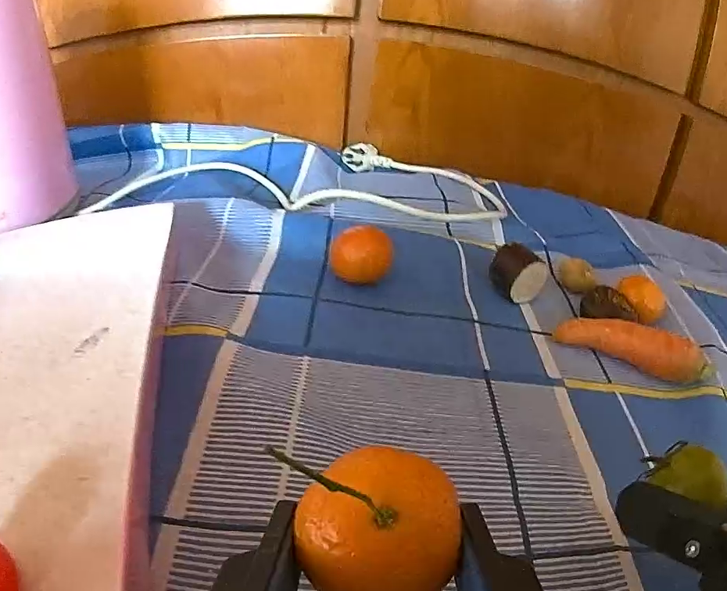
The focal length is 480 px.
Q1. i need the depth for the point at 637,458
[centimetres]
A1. It's 19 centimetres away.

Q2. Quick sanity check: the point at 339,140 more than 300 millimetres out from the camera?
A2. Yes

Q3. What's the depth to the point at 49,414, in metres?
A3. 0.18 metres or so.

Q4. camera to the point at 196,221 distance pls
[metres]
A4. I'd estimate 0.33 metres.

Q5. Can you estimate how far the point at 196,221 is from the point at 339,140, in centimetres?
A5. Around 22 centimetres, point to point.

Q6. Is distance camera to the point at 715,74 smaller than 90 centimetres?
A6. Yes

